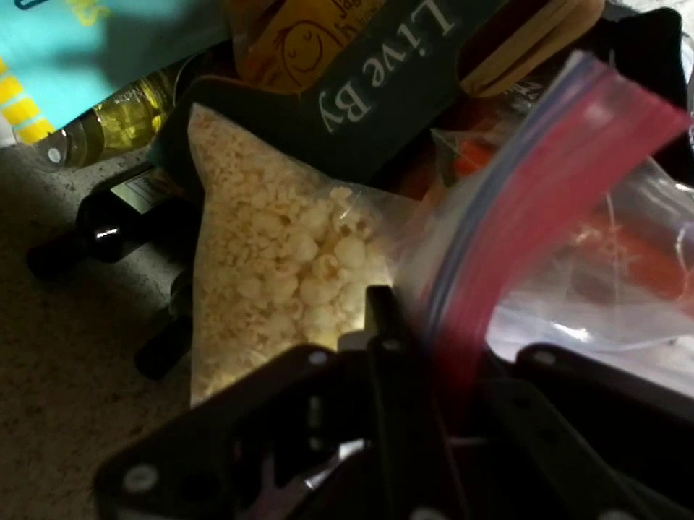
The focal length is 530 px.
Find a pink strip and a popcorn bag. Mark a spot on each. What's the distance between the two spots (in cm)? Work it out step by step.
Pink strip: pixel (529, 209), depth ≈ 12.2 cm
Popcorn bag: pixel (276, 268), depth ≈ 24.2 cm
Difference in the image plane ≈ 6.4 cm
Depth difference = 24.2 - 12.2 = 12.0 cm
Straight-line distance = √(difference in the image plane² + depth difference²) = √(6.4² + 12.0²) = 13.6 cm
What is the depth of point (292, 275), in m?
0.243
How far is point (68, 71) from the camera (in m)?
0.343
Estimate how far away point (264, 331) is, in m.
0.252
